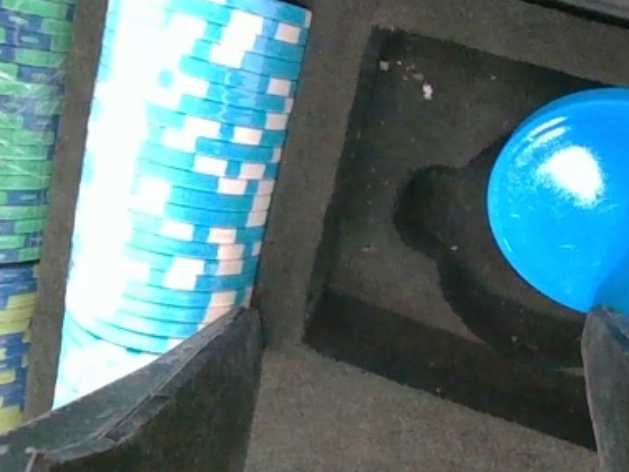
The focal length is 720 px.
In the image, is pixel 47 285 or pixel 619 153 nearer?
pixel 619 153

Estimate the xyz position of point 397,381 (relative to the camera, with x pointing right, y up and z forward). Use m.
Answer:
(0.017, -0.030, 0.146)

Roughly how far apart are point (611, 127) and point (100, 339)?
10.6cm

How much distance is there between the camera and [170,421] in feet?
0.326

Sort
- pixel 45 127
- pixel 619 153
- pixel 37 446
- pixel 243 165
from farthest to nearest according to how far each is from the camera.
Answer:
pixel 45 127 → pixel 243 165 → pixel 619 153 → pixel 37 446

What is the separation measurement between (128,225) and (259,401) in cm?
4.8

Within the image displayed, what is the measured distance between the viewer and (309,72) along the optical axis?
139 mm

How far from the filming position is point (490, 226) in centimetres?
13.7

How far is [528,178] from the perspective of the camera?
0.127m

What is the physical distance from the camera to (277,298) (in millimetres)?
152

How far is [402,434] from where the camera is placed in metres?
0.148

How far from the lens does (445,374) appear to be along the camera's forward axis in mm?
147

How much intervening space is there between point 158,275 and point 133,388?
0.138 feet

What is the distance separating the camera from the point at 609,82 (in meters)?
0.120

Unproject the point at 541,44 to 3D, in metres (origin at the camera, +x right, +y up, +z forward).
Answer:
(0.041, 0.034, 0.123)

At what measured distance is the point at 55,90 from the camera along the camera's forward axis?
160 millimetres

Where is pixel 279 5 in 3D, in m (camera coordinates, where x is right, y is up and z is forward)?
(-0.006, 0.041, 0.131)

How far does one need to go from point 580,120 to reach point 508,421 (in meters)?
0.061

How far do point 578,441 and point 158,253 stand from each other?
0.292 feet

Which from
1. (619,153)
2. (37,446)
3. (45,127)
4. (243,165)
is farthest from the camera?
(45,127)

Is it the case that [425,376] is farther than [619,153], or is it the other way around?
[425,376]

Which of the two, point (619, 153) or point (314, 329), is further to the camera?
point (314, 329)

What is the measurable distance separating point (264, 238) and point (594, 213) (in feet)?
0.216
